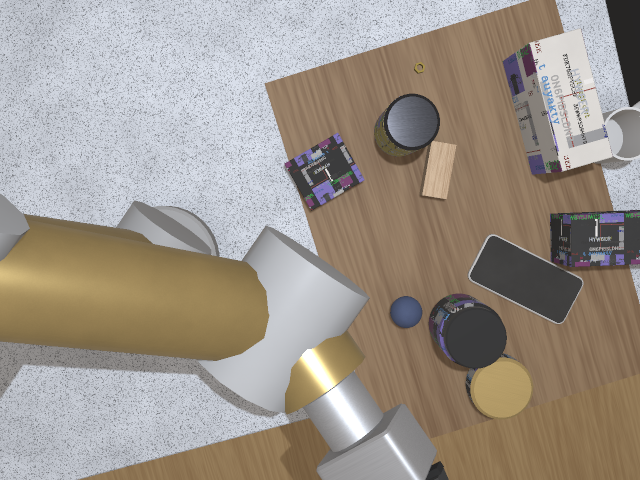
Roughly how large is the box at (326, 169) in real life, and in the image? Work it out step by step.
Physical size ≈ 8.0 cm
Endpoints: (298, 186), (351, 156)
Size in the image = √((351 - 298)² + (186 - 156)²) = 61 px
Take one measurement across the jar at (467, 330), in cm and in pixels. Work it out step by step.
Physical size ≈ 7.8 cm
Endpoints: (445, 353), (490, 308)
Size in the image = √((490 - 445)² + (353 - 308)²) = 64 px
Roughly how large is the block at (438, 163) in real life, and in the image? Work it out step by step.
Physical size ≈ 7.1 cm
Endpoints: (433, 196), (442, 143)
Size in the image = √((442 - 433)² + (196 - 143)²) = 54 px
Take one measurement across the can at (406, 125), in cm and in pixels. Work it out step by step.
Physical size ≈ 6.3 cm
Endpoints: (388, 107), (426, 145)
Size in the image = √((426 - 388)² + (145 - 107)²) = 54 px
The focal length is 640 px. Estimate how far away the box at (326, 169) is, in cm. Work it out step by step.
Distance = focal length · physical size / size in the image = 640 · 8.0 / 61 = 83.9 cm
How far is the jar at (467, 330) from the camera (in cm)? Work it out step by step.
Distance = focal length · physical size / size in the image = 640 · 7.8 / 64 = 78.0 cm
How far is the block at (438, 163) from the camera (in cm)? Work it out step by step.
Distance = focal length · physical size / size in the image = 640 · 7.1 / 54 = 84.1 cm
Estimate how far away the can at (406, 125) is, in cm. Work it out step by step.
Distance = focal length · physical size / size in the image = 640 · 6.3 / 54 = 74.7 cm
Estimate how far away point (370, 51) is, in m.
0.856
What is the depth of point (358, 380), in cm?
54.3
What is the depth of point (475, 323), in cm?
78.1
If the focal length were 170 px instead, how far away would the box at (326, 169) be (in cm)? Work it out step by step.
Distance = focal length · physical size / size in the image = 170 · 8.0 / 61 = 22.3 cm
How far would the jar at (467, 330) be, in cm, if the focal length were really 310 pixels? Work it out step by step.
Distance = focal length · physical size / size in the image = 310 · 7.8 / 64 = 37.8 cm
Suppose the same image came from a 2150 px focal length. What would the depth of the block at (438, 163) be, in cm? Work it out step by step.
Distance = focal length · physical size / size in the image = 2150 · 7.1 / 54 = 282.7 cm
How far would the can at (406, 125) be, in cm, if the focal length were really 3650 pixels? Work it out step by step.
Distance = focal length · physical size / size in the image = 3650 · 6.3 / 54 = 425.8 cm
